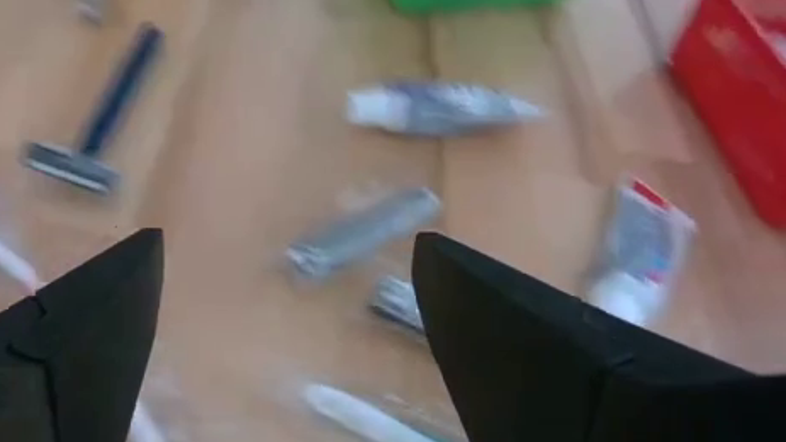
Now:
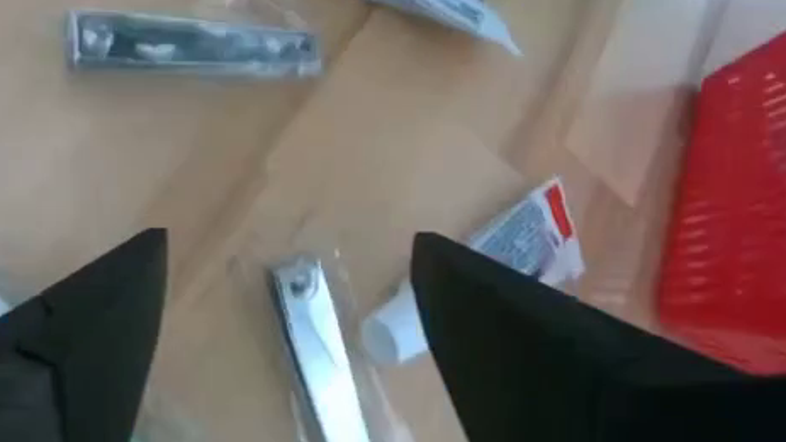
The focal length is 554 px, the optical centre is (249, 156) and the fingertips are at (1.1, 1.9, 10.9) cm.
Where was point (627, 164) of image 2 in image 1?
[664, 136]
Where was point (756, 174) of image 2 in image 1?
[741, 90]
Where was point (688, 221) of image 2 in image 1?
[731, 144]
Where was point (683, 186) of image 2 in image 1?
[711, 126]
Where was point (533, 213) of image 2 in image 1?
[632, 203]
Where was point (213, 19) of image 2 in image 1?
[355, 207]
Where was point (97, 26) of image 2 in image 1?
[305, 248]
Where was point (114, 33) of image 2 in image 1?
[316, 247]
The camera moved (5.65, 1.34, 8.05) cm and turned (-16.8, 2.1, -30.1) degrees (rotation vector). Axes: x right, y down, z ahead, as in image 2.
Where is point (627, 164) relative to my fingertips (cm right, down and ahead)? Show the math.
Match in image 1: (664, 136)
Lens distortion: small, but the point shifts too little to triangulate reliably
Depth by eye ≈ 22.5 cm
Right of the camera ≈ 15.6 cm
Down from the camera ≈ 0.3 cm
Offset = (right, down, depth) − fingertips = (15.6, 0.3, 22.5) − (1.1, 1.9, 10.9) = (14.5, -1.6, 11.6) cm
Is that point where the fingertips would close? no
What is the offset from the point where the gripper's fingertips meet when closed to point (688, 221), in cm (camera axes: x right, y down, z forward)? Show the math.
Match in image 1: (731, 144)
Lens distortion: small, but the point shifts too little to triangulate reliably
Depth by eye ≈ 21.5 cm
Right of the camera ≈ 17.3 cm
Down from the camera ≈ 2.6 cm
Offset = (right, down, depth) − fingertips = (17.3, 2.6, 21.5) − (1.1, 1.9, 10.9) = (16.2, 0.7, 10.6) cm
Is that point where the fingertips would close? no
